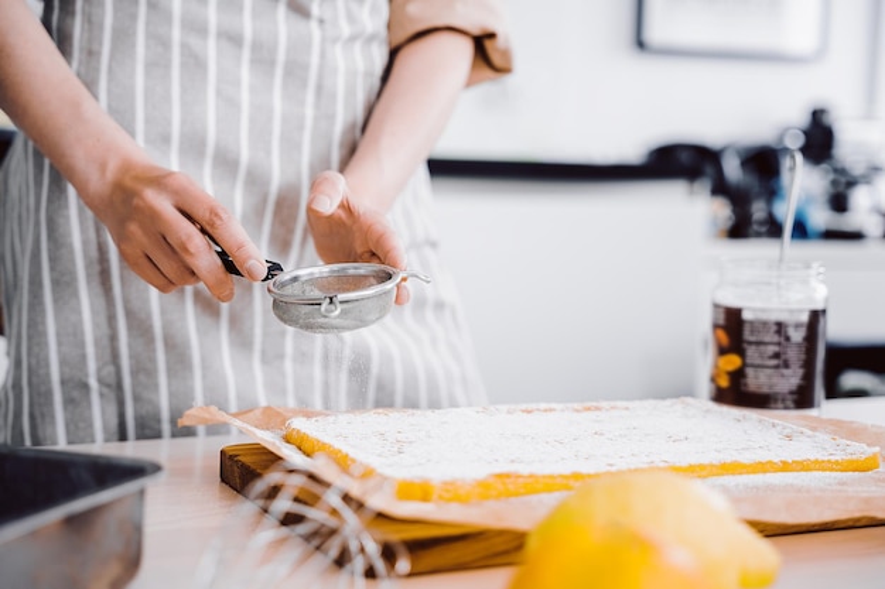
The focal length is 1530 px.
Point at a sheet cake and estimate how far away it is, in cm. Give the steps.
Position in the image: (564, 445)
Edge pixels: (289, 441), (878, 449)
Apparent span = sqrt((878 - 289)^2 + (449 - 441)^2) = 589 px
Physical span ≈ 34.0 cm
Distance from the camera = focal length * physical span / apparent span = 1530 * 34.0 / 589 = 88.3 cm
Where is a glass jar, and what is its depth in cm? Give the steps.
Position in the image: (769, 335)
Edge pixels: (766, 408), (771, 260)
Apparent span = sqrt((771 - 766)^2 + (408 - 260)^2) = 148 px
Physical span ≈ 10.5 cm
Distance from the camera = focal length * physical span / apparent span = 1530 * 10.5 / 148 = 108.5 cm
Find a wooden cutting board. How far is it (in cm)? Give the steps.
Position in the image: (388, 528)
Edge pixels: (221, 461), (515, 562)
Apparent span = sqrt((515 - 221)^2 + (562 - 461)^2) = 311 px
Physical span ≈ 15.3 cm
Distance from the camera = focal length * physical span / apparent span = 1530 * 15.3 / 311 = 75.3 cm
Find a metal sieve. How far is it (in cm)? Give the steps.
Position in the image: (328, 293)
Edge pixels: (224, 264), (427, 281)
Apparent span = sqrt((427 - 224)^2 + (281 - 264)^2) = 204 px
Physical span ≈ 12.5 cm
Distance from the camera = focal length * physical span / apparent span = 1530 * 12.5 / 204 = 93.8 cm
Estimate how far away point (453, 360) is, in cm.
121.8
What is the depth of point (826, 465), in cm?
87.1
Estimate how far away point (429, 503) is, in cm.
78.0
